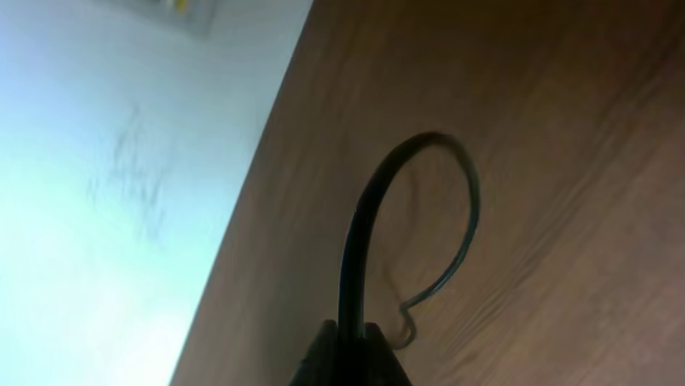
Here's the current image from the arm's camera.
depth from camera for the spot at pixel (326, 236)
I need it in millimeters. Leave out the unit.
505
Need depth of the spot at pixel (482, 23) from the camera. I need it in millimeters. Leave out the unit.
384
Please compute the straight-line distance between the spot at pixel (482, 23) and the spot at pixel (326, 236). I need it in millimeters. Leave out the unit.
299
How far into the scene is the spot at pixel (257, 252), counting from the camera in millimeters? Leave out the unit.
595
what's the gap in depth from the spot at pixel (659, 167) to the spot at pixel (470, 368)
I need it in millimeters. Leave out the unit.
86
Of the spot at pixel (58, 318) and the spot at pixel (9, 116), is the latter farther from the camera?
No
